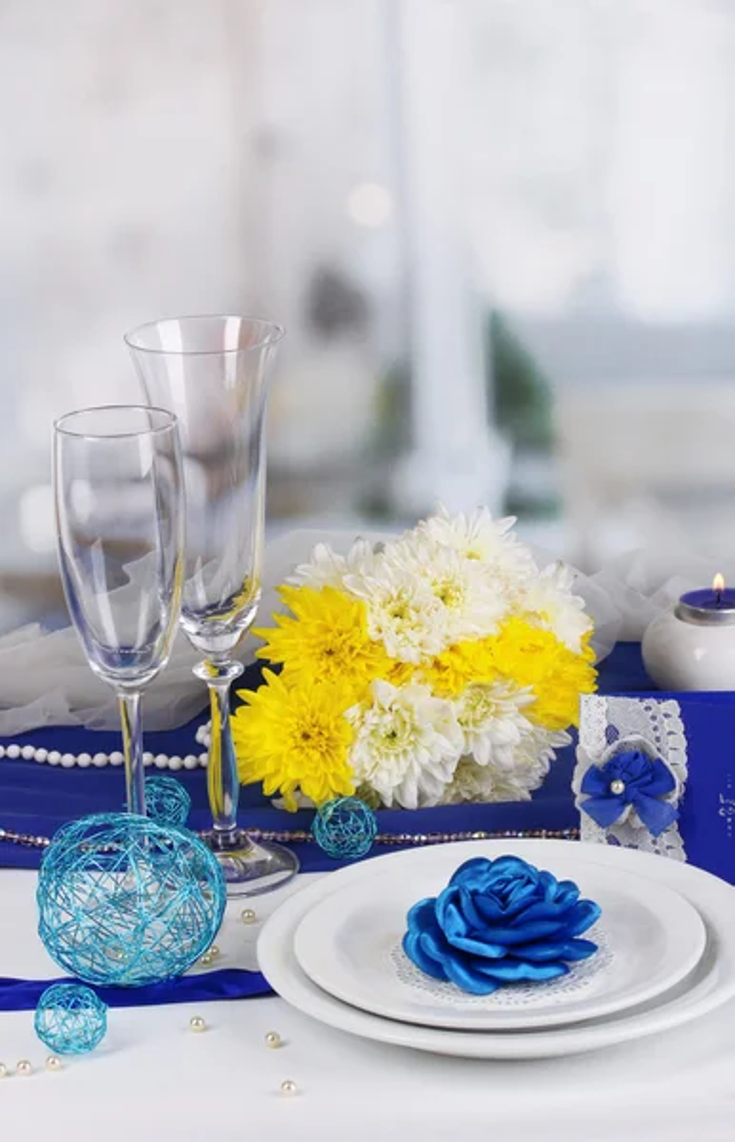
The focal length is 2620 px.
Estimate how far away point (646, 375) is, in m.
1.610
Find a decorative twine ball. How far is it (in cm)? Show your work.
Pixel: (128, 899)
Endpoints: (37, 895), (225, 903)
Apparent size = sqrt((225 - 37)^2 + (903 - 895)^2) = 188 px
Actual size ≈ 8.2 cm
Distance = focal length * actual size / apparent size = 2620 * 8.2 / 188 = 114.3 cm
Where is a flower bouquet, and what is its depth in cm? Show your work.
Pixel: (419, 672)
Endpoints: (237, 741), (583, 608)
Apparent size = sqrt((583 - 237)^2 + (741 - 608)^2) = 371 px
Actual size ≈ 18.7 cm
Distance = focal length * actual size / apparent size = 2620 * 18.7 / 371 = 132.1 cm
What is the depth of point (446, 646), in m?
1.314
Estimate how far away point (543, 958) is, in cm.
109.1
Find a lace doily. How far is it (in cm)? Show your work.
Pixel: (509, 992)
Endpoints: (404, 986), (608, 969)
Apparent size = sqrt((608 - 404)^2 + (986 - 969)^2) = 205 px
Actual size ≈ 8.6 cm
Distance = focal length * actual size / apparent size = 2620 * 8.6 / 205 = 109.9 cm
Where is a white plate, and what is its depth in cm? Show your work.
Pixel: (583, 994)
Endpoints: (297, 952), (701, 948)
Apparent size = sqrt((701 - 297)^2 + (952 - 948)^2) = 404 px
Actual size ≈ 17.2 cm
Distance = focal length * actual size / apparent size = 2620 * 17.2 / 404 = 111.5 cm
